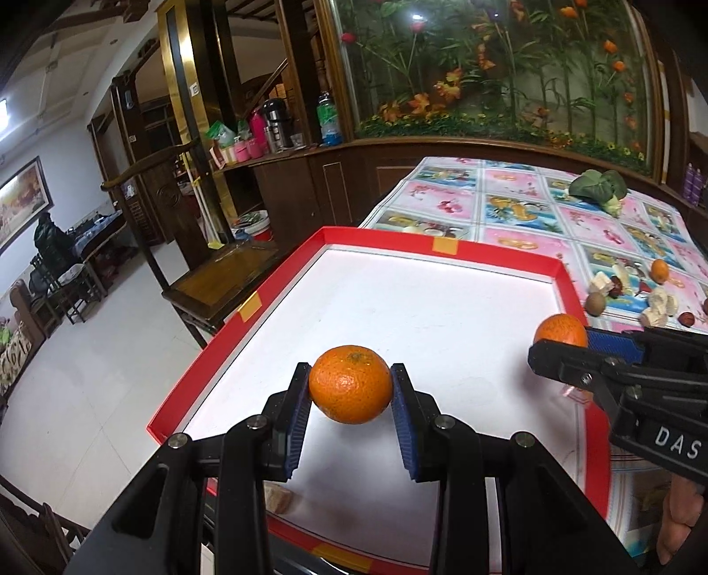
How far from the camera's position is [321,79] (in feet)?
4.02

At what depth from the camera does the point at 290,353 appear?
19.7 cm

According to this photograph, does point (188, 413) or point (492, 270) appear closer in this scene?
point (188, 413)

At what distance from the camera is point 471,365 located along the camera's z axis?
169 mm

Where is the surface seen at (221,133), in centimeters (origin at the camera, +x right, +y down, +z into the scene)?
(-86.8, -110.7, 142.2)

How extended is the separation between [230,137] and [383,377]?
193.4 centimetres

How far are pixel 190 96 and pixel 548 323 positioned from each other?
7.475ft

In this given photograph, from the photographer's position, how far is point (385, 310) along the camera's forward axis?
22.0 centimetres

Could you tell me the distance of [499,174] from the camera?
0.49 m

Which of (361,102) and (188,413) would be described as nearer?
(188,413)

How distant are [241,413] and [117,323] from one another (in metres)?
2.50

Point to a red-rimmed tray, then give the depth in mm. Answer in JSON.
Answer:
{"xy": [381, 237], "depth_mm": 278}

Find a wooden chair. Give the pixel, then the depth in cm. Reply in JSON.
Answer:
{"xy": [221, 274], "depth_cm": 89.3}

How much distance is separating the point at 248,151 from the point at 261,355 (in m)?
1.75

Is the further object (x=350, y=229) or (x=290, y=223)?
(x=290, y=223)

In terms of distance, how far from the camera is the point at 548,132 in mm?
875

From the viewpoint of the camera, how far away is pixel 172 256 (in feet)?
8.15

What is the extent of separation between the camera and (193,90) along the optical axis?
1.26 metres

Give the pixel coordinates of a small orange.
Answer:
[659, 270]

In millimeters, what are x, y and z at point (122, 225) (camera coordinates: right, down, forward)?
(-2891, -935, 2459)
